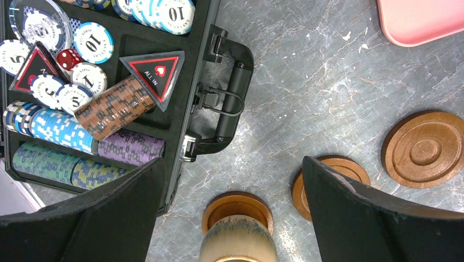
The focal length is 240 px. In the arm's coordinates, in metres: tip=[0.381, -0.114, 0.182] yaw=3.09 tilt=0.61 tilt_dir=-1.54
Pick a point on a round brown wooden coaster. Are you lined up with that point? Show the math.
Round brown wooden coaster: at (422, 159)
Spot straight below the gripper: (240, 115)
Offset right in the image ~ 0.246 m
Offset up in the image ~ -0.065 m
Image right, in the arm's axes = (cos(yaw), sin(yaw)) = (cos(3.09), sin(3.09)) = (-0.999, 0.052)
Image up, in the arm's axes = (-sin(yaw), cos(yaw)) = (-0.052, -0.999)
Move = offset right * image right + offset up * image up = 0.246 * (-0.999, 0.052) + (-0.065) * (-0.052, -0.999) = (-0.242, 0.078) m
New position = tip + move = (0.381, -0.114) + (-0.242, 0.078) = (0.139, -0.036) m
Distance to move = sqrt((-0.242)**2 + 0.078**2) = 0.254 m
Lined up (within 0.02 m)? 0.254 >= 0.02, so no
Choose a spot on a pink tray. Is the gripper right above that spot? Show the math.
Pink tray: at (418, 21)
Spot straight below the gripper: (240, 115)
Offset right in the image ~ 0.204 m
Offset up in the image ~ 0.107 m
Image right, in the arm's axes = (cos(yaw), sin(yaw)) = (cos(3.09), sin(3.09)) = (-0.999, 0.052)
Image up, in the arm's axes = (-sin(yaw), cos(yaw)) = (-0.052, -0.999)
Move = offset right * image right + offset up * image up = 0.204 * (-0.999, 0.052) + 0.107 * (-0.052, -0.999) = (-0.209, -0.096) m
New position = tip + move = (0.381, -0.114) + (-0.209, -0.096) = (0.172, -0.210) m
Distance to move = sqrt((-0.209)**2 + (-0.096)**2) = 0.230 m
Lined up (within 0.02 m)? 0.230 >= 0.02, so no
